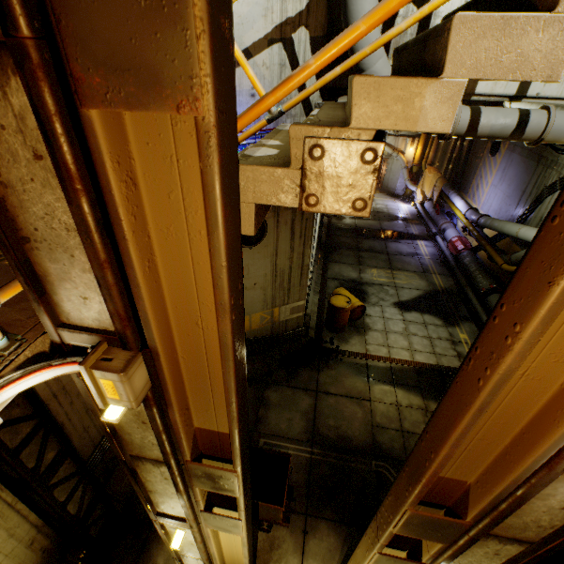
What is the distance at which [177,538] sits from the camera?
369 centimetres

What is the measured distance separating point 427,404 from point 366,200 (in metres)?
8.46

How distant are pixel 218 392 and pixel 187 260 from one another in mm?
1081

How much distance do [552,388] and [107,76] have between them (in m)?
2.39

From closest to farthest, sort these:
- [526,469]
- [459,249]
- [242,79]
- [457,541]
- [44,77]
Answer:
1. [44,77]
2. [526,469]
3. [457,541]
4. [242,79]
5. [459,249]

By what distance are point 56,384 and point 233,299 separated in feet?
15.3

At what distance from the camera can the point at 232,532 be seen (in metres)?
3.21

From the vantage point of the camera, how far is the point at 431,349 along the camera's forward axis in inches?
401

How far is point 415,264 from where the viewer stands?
586 inches

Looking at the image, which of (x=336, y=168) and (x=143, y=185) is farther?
(x=336, y=168)

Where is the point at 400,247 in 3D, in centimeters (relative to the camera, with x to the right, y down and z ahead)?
(635, -186, 1631)

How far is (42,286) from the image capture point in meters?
1.67

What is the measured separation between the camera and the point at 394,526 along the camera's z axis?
8.08 ft

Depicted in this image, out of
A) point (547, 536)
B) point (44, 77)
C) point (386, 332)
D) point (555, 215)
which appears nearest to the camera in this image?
point (44, 77)

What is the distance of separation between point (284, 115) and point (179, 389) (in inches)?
214

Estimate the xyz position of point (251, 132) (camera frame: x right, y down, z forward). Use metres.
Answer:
(-0.35, -1.70, 3.44)

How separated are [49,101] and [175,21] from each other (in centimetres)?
58

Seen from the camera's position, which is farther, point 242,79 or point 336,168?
point 242,79

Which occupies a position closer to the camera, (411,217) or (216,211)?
(216,211)

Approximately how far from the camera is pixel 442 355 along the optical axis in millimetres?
9999

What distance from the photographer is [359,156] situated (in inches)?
67.4

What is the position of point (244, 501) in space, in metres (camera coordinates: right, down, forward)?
(-0.35, 2.03, 2.76)

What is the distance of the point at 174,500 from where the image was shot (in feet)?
10.6
